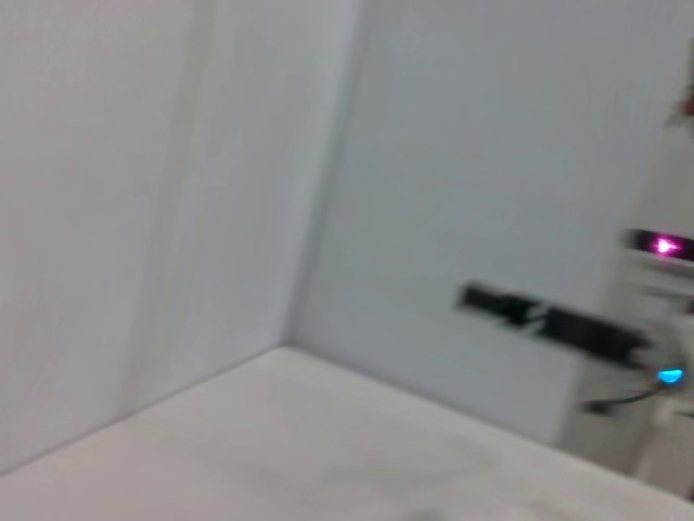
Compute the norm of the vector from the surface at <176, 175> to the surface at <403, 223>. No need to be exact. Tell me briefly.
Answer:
37 cm
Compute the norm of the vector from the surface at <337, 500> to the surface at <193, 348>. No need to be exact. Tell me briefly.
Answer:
23 cm
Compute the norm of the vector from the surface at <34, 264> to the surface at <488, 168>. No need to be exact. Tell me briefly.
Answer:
56 cm
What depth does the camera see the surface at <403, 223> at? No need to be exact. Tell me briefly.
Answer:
86 cm or so.
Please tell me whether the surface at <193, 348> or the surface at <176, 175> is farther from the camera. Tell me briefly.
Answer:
Probably the surface at <193, 348>.
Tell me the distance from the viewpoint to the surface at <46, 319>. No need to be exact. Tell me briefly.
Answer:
47 cm from the camera.
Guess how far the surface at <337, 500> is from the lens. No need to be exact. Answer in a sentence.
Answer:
The camera is 59 cm from the surface at <337, 500>.
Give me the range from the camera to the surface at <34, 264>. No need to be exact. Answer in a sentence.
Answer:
I'd estimate 44 cm.
